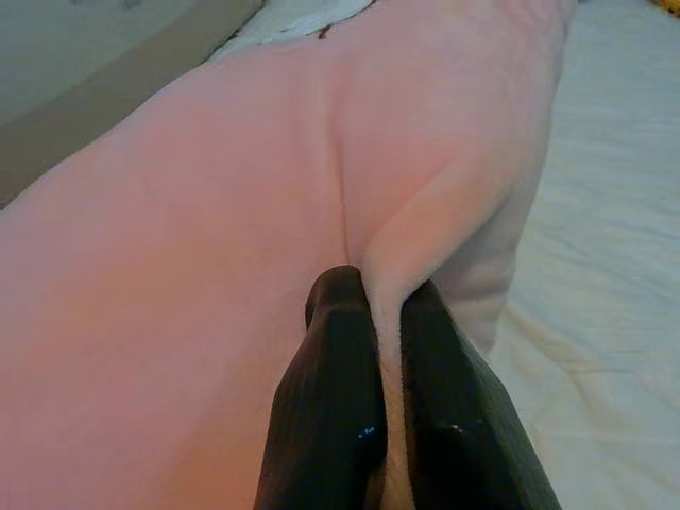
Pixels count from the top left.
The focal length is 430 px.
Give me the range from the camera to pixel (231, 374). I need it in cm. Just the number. 9.6
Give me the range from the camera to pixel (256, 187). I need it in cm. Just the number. 12.8
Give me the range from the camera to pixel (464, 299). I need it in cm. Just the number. 11.4
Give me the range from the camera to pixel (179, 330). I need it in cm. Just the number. 10.5
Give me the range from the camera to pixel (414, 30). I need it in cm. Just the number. 14.8
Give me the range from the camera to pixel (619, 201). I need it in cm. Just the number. 40.6
